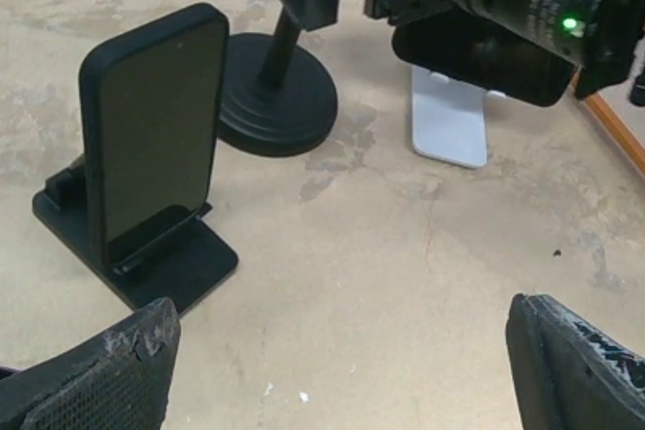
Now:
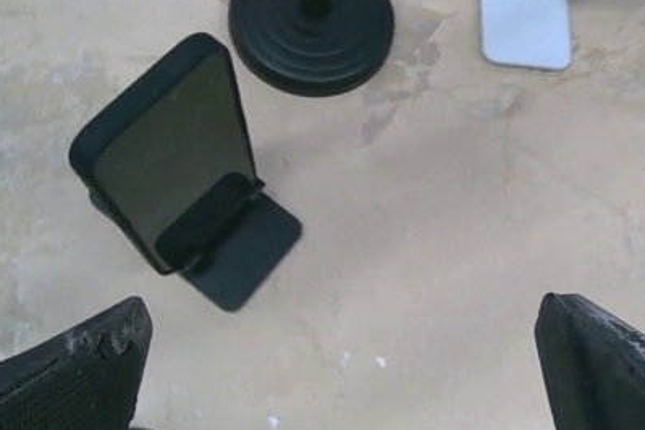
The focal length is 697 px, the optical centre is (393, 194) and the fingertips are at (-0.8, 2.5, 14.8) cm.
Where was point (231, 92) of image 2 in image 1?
[217, 85]
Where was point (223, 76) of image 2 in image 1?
[218, 52]
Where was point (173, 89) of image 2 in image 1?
[180, 38]
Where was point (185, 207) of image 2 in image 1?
[143, 218]
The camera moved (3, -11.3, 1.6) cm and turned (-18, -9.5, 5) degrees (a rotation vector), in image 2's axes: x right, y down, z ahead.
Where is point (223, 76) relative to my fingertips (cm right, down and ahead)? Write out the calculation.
In image 1: (218, 52)
Lens distortion: small
Corrected for the turn = (218, 52) rotated by (18, 9.5, -5) degrees = (302, -179)
Shift in y = -179 - 76 = -255 px
Pixels from centre = -179 - 194 = -373 px
Depth = (focal length * move down - pixels from centre * move ahead) / shift = (697 * (-11.3) - (-373) * 1.6) / (-255) = (-7876.1 - (-596.8)) / (-255) = -7279.3 / (-255) = 28.5 cm
Right of the camera = (x - centre x) * depth / focal length = (223 - 393) * 28.5 / 697 = -7.0 cm
Down from the camera = (y - centre y) * depth / focal length = (76 - 194) * 28.5 / 697 = -4.8 cm
Offset = (right, down, depth) - fingertips = (-7.0, -4.8, 28.5) - (-0.8, 2.5, 14.8) = (-6.2, -7.3, 13.7) cm
Between the fingers? no
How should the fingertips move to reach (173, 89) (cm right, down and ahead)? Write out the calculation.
In image 1: (180, 38)
Lens distortion: small
Corrected for the turn = (180, 38) rotated by (18, 9.5, -5) degrees = (260, -189)
Shift in y = -189 - 89 = -278 px
Pixels from centre = -189 - 194 = -383 px
Depth = (focal length * move down - pixels from centre * move ahead) / shift = (697 * (-11.3) - (-383) * 1.6) / (-278) = (-7876.1 - (-612.8)) / (-278) = -7263.3 / (-278) = 26.1 cm
Right of the camera = (x - centre x) * depth / focal length = (173 - 393) * 26.1 / 697 = -8.2 cm
Down from the camera = (y - centre y) * depth / focal length = (89 - 194) * 26.1 / 697 = -3.9 cm
Offset = (right, down, depth) - fingertips = (-8.2, -3.9, 26.1) - (-0.8, 2.5, 14.8) = (-7.4, -6.4, 11.3) cm
Between the fingers? no
